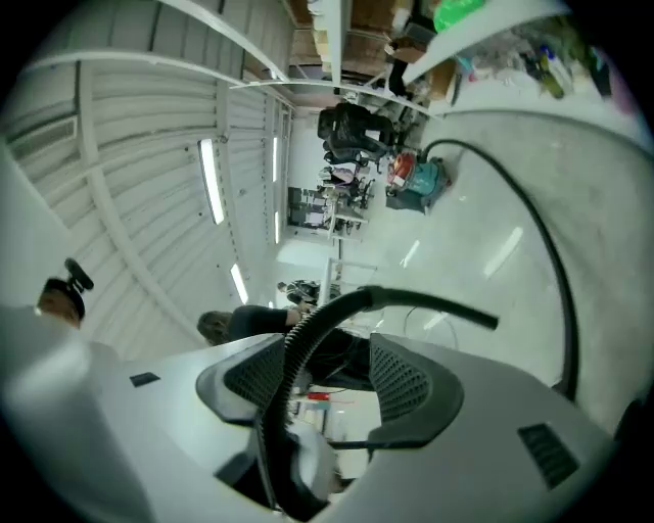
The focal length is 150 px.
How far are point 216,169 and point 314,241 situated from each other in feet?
12.575

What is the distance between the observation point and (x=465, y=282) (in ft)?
2.511

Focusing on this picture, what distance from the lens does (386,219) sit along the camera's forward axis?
2.235m

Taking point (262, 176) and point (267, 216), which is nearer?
point (262, 176)

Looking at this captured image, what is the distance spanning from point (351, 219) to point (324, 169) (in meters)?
1.209

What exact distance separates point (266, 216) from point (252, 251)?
4.604 feet

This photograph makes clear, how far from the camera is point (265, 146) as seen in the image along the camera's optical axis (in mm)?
3531

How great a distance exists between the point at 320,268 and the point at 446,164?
4755 millimetres

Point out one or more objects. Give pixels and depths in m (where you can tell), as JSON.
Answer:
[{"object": "vacuum cleaner", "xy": [414, 183], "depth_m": 1.050}, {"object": "hose", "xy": [308, 338]}]

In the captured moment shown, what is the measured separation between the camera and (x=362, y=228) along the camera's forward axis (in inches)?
142.09

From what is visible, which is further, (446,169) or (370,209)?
(370,209)

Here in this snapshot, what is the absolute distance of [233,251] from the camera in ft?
11.022

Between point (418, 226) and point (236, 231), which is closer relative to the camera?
point (418, 226)

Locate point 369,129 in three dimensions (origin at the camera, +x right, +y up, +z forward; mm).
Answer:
(481, 1431, 1358)

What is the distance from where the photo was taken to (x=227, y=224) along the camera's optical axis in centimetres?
289.6

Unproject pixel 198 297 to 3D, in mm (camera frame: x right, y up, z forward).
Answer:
(-2279, -684, 2284)

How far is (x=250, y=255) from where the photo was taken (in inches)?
167.48

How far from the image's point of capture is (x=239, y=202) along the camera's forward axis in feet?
10.332
